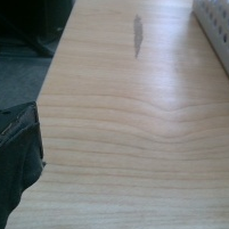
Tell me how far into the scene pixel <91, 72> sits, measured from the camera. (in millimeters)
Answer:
201 millimeters
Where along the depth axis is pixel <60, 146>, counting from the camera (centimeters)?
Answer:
14.9 centimeters
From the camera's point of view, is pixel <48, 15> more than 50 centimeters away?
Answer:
Yes
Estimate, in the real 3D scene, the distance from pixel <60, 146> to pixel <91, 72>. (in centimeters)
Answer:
7.5 centimeters
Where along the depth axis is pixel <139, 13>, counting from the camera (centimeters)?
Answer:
28.6 centimeters
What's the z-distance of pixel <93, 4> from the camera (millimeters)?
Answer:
297 millimeters
